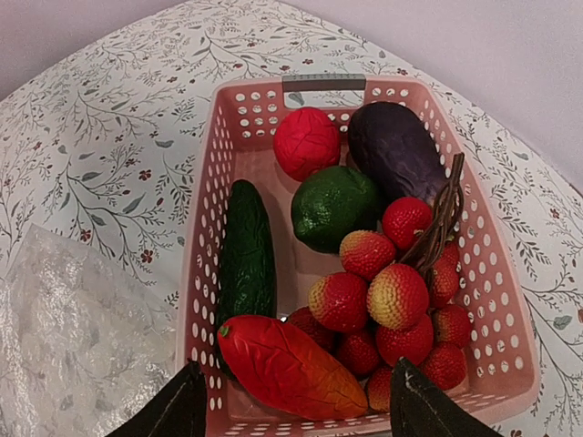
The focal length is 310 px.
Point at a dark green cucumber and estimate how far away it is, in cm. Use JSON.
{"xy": [248, 259], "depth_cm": 22.1}
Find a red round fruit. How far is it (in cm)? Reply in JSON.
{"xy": [306, 138], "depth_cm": 26.0}
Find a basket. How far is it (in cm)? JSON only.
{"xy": [498, 389], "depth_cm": 15.7}
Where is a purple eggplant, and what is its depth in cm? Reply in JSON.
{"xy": [392, 146], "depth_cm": 24.2}
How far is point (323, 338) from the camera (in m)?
0.19
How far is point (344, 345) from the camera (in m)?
0.19
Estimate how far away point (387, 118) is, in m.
0.26
